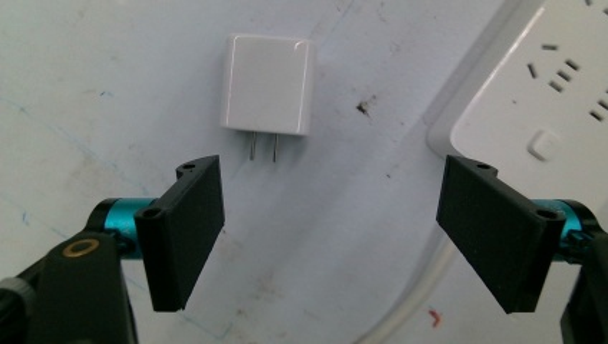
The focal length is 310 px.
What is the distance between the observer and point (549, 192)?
0.159 meters

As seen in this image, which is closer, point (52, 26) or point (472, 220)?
point (472, 220)

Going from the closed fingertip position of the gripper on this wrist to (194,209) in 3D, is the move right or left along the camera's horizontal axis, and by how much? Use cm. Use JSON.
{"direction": "left", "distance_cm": 4.1}

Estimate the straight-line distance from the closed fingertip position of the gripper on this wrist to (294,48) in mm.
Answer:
85

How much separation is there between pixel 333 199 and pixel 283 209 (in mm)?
32

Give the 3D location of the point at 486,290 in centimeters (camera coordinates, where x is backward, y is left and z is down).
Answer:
(-19.4, -11.6, 7.5)

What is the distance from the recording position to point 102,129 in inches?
7.53

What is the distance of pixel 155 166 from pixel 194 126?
0.035 meters

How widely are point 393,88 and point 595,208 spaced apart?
0.122m

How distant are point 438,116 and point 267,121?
0.104 meters

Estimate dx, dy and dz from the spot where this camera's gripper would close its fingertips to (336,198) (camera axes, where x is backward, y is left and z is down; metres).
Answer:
(-0.079, -0.010, 0.010)

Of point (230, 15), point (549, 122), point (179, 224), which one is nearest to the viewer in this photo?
point (179, 224)

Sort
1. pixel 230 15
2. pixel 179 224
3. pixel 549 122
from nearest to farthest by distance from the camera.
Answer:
pixel 179 224 → pixel 549 122 → pixel 230 15

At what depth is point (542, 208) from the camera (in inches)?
2.84

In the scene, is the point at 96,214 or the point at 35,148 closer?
the point at 96,214

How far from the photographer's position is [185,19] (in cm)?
18.9

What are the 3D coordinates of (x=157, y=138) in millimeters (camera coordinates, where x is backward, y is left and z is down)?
(-191, 90, -20)

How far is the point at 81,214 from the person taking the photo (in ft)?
0.636

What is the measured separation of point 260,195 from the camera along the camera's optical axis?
7.57 inches

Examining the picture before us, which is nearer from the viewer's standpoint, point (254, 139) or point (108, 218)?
point (108, 218)

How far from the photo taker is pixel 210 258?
0.194m

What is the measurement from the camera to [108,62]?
0.190m

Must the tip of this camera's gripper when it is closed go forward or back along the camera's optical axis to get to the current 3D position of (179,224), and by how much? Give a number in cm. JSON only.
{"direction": "back", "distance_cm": 3.6}

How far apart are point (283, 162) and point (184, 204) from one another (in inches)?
4.50

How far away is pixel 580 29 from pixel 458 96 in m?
0.063

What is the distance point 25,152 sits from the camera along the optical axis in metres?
0.192

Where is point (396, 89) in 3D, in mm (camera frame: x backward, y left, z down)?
(-189, -57, -50)
